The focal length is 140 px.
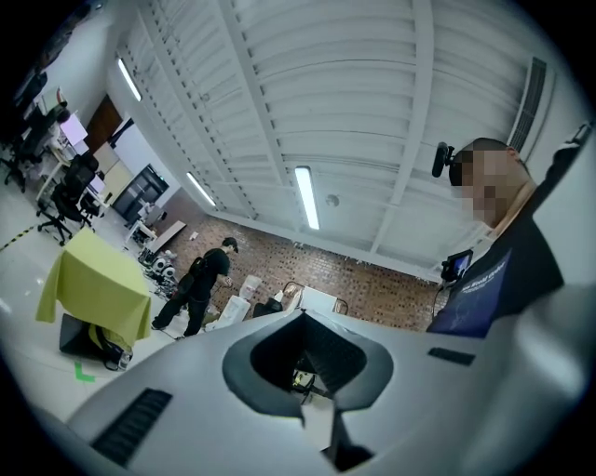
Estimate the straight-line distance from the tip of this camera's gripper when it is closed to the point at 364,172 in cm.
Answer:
202.3

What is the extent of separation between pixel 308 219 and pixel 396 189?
4.603ft

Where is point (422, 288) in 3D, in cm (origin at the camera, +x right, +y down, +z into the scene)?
(231.3, 93.9, 207.5)

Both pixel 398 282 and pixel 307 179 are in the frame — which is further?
pixel 398 282

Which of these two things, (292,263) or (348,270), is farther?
(292,263)

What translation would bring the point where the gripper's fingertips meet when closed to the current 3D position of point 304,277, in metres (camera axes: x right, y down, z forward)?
(0.080, 0.714, 2.629)

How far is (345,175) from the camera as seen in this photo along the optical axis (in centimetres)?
184.4

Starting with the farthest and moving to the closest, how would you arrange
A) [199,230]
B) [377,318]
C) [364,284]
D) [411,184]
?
[199,230] > [364,284] > [377,318] > [411,184]

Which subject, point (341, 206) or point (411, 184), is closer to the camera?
point (411, 184)

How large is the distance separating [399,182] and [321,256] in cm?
198.0

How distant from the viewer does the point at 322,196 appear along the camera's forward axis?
7.828 feet

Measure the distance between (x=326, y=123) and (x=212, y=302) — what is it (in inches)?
152.51

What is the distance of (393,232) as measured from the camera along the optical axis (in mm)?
2257

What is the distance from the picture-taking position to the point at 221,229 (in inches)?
159.86

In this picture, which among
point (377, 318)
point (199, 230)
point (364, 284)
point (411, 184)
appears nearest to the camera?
point (411, 184)

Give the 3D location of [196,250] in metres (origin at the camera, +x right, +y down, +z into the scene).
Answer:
(-3.199, 0.355, 3.771)

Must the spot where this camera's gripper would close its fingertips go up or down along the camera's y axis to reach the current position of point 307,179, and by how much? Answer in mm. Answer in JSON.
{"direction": "up", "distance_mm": 791}

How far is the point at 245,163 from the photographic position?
2.44 m

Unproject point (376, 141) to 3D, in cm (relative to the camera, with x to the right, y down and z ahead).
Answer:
(87.1, -110.6, 128.7)

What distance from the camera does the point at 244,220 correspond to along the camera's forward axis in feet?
13.18

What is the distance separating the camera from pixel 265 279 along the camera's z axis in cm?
286.6

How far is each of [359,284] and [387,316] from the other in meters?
0.77

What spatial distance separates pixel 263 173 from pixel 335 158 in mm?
1435

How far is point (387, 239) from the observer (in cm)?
244.4

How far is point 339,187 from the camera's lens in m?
2.07

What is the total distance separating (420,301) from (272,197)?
3.63 m

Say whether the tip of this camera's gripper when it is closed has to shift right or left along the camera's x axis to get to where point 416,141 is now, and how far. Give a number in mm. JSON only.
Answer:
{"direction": "right", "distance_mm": 1122}
